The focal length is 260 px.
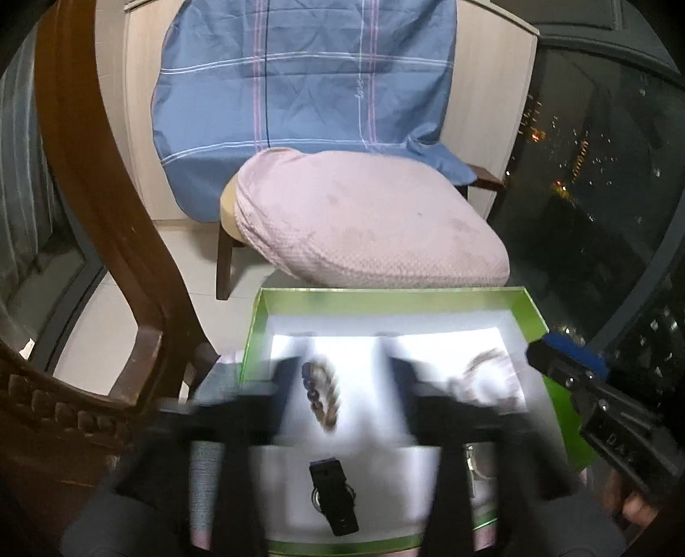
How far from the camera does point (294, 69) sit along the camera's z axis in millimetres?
593

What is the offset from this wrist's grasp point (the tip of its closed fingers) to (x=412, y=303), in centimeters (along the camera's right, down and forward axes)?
(6.6, -0.5, 10.9)

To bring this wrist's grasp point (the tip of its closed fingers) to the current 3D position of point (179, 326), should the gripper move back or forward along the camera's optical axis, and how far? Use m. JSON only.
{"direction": "forward", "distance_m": 0.030}

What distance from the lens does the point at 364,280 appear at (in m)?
0.251

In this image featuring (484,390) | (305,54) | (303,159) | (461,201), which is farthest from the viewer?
(305,54)

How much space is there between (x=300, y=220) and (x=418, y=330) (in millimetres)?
174

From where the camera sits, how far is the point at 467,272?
0.853 feet

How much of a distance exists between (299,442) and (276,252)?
19.2 centimetres

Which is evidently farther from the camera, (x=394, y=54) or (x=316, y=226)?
(x=394, y=54)

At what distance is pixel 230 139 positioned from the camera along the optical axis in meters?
0.617

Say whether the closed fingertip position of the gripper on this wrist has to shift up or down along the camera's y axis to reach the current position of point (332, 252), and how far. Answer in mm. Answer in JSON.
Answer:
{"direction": "up", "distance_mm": 54}

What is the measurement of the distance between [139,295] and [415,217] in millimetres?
302

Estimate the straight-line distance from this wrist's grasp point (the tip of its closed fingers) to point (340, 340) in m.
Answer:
0.136

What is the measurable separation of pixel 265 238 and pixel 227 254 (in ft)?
1.946

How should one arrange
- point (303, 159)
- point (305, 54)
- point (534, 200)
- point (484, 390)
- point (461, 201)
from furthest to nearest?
point (534, 200) → point (305, 54) → point (303, 159) → point (461, 201) → point (484, 390)

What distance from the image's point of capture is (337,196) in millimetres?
337

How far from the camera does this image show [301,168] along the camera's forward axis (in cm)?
40.5

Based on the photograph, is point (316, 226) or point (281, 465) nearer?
point (281, 465)

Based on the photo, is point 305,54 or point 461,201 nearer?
point 461,201

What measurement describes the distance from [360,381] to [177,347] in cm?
16.3

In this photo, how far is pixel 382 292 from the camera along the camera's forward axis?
0.746ft

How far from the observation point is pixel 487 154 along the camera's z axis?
0.835 m

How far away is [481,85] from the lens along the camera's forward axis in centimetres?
65.0

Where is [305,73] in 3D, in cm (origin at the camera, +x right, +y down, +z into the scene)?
(-11.0, -58.2, 60.6)

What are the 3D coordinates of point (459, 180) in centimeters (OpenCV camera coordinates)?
(33.2, -26.0, 66.2)

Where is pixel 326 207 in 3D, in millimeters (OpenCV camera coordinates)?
(-19, -78, 310)

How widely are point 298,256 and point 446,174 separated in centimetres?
57.7
